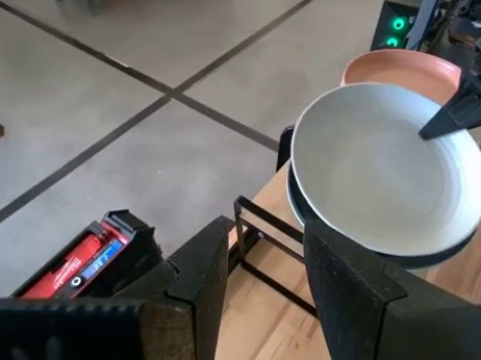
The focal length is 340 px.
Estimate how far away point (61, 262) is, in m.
1.029
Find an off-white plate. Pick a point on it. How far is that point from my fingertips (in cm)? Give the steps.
Where the fingertips would meet: pixel (270, 234), depth ≈ 11.0 cm
Off-white plate: pixel (396, 187), depth ≈ 36.7 cm
Forward = object depth − fingertip depth = 36.7 − 11.0 = 25.7 cm
Right of the fingertips ≈ 16.1 cm
Down from the fingertips ≈ -0.5 cm
Distance = √(forward² + right² + down²) = √(25.7² + 16.1² + (-0.5)²) = 30.3 cm
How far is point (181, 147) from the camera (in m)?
1.946
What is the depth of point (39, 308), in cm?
3.4
